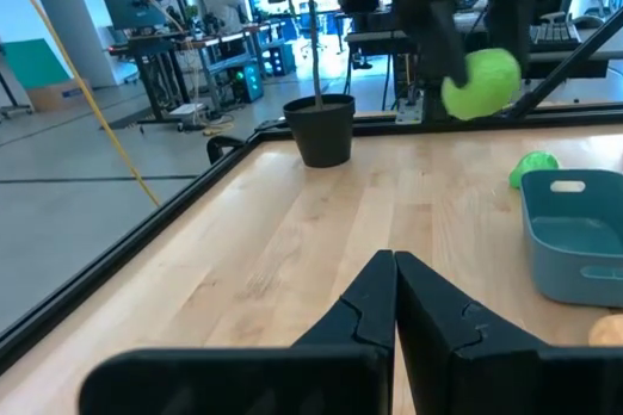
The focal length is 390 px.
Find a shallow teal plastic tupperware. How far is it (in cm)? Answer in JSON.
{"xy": [602, 264], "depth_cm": 28.6}
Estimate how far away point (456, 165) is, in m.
0.606
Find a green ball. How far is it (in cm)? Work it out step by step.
Pixel: (474, 100)
Endpoints: (467, 70), (503, 107)
Size in pixels = sqrt((503 - 467)^2 + (107 - 70)^2) = 52 px
True size: about 3.6 cm
Depth = focal length * true size / size in pixels = 390 * 3.6 / 52 = 27.0 cm
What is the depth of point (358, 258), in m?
0.413
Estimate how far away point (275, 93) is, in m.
5.149
